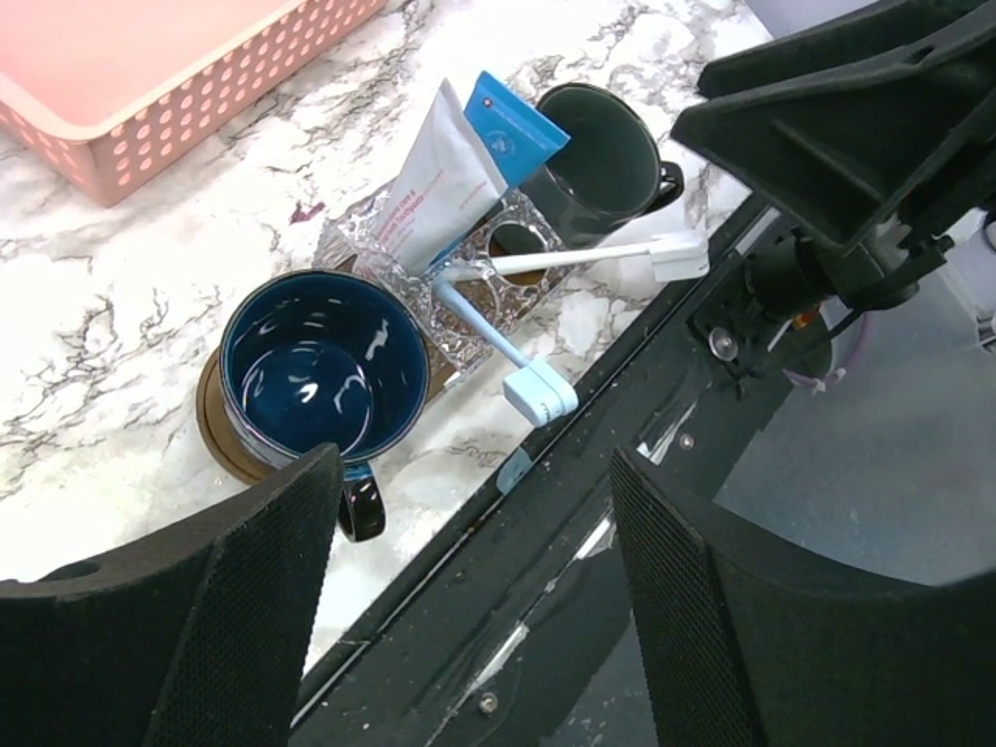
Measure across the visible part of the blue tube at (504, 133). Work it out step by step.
Physical size ≈ 4.2 cm
Opposite edges: (467, 102), (541, 164)
Size in pixels = √((541 - 467)² + (164 - 102)²) = 97 px
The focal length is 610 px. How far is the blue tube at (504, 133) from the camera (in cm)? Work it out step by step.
Depth = focal length · physical size / size in pixels = 610 · 4.2 / 97 = 26.4 cm
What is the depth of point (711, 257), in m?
0.55
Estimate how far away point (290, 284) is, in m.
0.27
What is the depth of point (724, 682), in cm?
7.3
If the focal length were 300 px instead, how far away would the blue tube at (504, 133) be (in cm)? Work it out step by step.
Depth = focal length · physical size / size in pixels = 300 · 4.2 / 97 = 13.0 cm
